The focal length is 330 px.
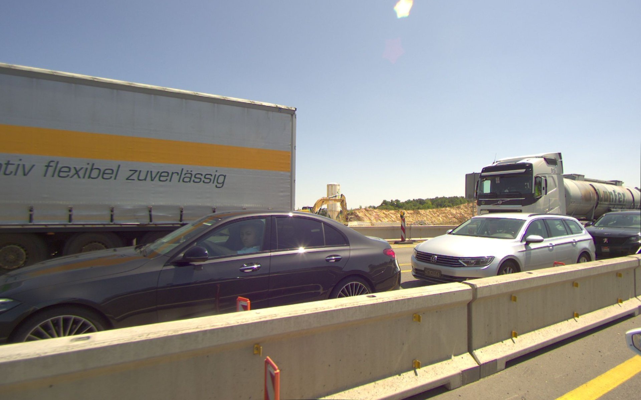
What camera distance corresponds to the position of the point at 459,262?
18.1 feet

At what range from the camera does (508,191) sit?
13639 mm

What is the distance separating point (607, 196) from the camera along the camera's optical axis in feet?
58.0

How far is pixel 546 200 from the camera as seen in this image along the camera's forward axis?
13.3 m

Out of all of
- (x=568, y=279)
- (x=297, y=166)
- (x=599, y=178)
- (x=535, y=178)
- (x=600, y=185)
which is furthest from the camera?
(x=599, y=178)

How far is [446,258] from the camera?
5.79 metres

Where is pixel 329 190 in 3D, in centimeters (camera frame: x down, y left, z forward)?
(-226, -129, 6286)

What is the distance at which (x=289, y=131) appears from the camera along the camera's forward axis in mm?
8546

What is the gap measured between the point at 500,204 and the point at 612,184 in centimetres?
1052

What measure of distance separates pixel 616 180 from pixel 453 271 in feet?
70.3

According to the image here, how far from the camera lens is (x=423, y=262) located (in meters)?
6.01

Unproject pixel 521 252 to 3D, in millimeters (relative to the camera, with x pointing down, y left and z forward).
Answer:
(861, -3560, 5885)

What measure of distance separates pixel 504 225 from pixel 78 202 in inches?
378

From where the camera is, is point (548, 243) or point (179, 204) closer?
point (548, 243)

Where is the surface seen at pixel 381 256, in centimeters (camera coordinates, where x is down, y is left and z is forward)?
(71, -80, 447)

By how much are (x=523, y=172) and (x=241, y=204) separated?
11320mm

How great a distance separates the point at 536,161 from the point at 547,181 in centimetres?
97

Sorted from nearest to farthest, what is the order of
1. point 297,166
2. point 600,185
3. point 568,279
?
1. point 568,279
2. point 297,166
3. point 600,185

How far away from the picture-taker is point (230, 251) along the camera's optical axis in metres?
3.77

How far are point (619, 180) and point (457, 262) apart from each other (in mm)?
21819

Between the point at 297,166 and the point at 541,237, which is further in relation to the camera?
the point at 297,166

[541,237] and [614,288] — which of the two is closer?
[614,288]

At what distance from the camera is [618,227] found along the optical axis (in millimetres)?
9282
